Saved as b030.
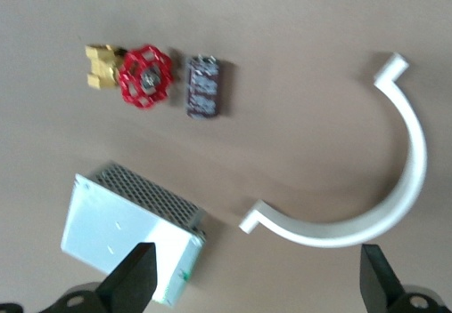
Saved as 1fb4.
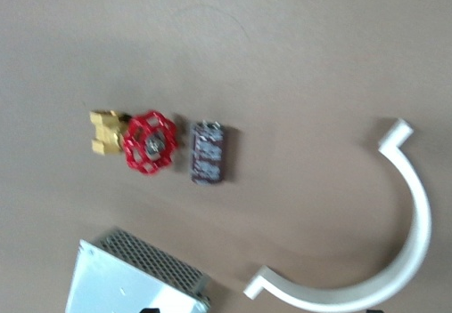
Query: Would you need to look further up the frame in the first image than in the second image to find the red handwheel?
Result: Yes
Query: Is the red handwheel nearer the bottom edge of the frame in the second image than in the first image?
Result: Yes
